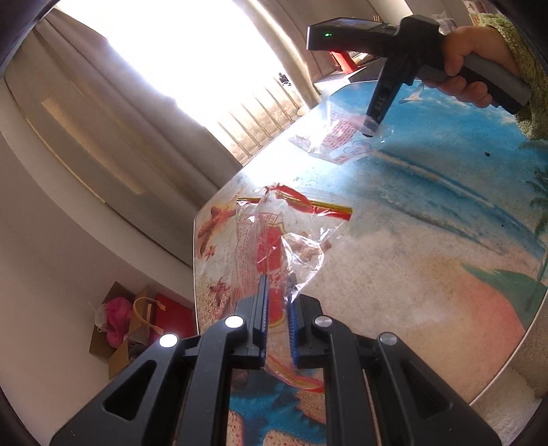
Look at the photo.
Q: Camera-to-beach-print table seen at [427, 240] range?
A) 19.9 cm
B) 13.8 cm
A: B) 13.8 cm
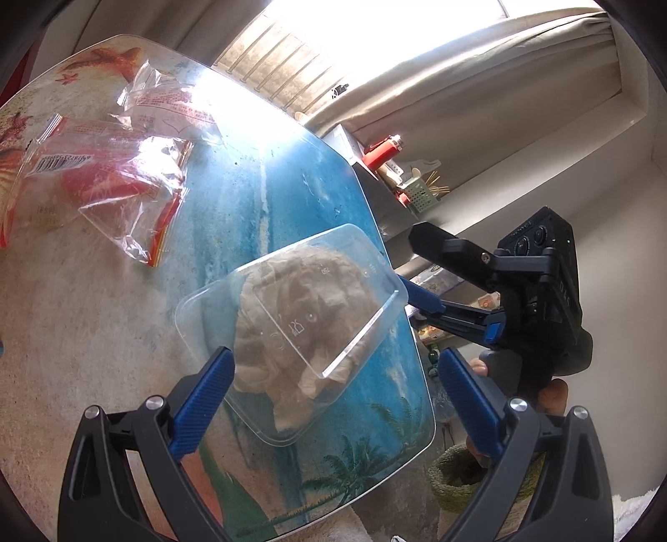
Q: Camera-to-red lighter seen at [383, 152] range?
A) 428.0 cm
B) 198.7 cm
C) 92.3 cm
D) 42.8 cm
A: C) 92.3 cm
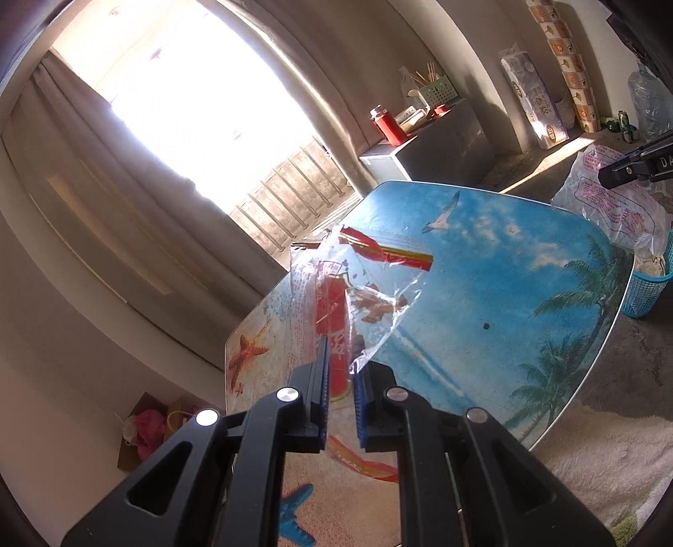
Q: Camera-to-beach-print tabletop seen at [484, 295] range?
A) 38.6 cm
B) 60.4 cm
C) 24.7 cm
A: C) 24.7 cm
